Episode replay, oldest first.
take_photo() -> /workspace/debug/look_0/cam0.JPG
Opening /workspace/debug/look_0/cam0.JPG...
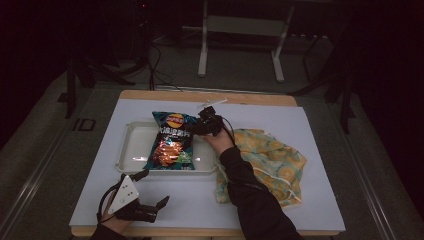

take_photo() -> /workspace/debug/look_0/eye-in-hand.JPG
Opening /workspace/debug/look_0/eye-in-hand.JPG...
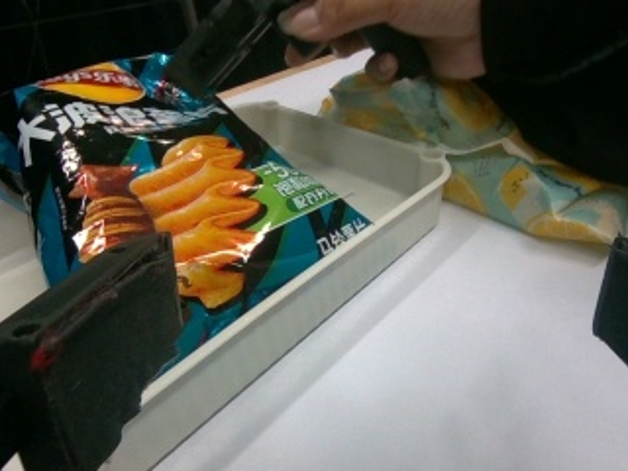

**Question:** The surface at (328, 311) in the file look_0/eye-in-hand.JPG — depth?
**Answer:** Around 22.3 cm.

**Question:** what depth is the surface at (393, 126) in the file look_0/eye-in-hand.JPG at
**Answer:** I'd estimate 30.1 cm.

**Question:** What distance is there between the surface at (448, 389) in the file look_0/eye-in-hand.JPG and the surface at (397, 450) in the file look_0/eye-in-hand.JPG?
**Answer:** 3.6 cm or so.

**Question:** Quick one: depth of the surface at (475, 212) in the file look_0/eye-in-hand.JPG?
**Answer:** Somewhere near 28.7 cm.

